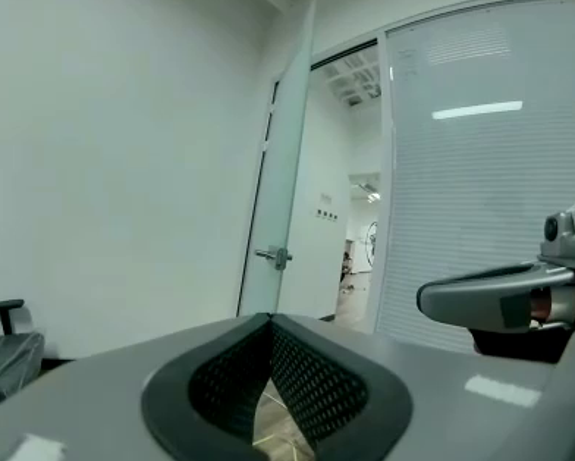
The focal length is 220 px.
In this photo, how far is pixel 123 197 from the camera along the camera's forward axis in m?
1.040

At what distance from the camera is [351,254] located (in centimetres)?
299.6

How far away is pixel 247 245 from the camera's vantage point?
153.9 centimetres

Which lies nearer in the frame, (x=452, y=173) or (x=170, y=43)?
(x=452, y=173)

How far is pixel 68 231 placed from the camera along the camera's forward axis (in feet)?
2.746

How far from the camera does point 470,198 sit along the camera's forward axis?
68.3 cm

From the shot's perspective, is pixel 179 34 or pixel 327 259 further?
pixel 327 259

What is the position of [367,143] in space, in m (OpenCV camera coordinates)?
(1.013, -1.075, 2.578)

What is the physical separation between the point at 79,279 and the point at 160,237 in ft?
1.718

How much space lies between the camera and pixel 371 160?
8.351ft

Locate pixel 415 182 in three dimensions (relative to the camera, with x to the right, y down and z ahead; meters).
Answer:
(0.519, -0.184, 0.821)

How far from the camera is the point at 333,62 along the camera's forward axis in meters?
1.210

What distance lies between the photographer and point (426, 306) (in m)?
0.148

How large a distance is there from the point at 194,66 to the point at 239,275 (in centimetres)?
153.5

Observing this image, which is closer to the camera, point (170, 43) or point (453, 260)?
point (453, 260)

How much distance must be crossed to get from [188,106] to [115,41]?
2.097 feet

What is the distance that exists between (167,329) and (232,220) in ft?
2.846

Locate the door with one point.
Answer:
(277, 178)
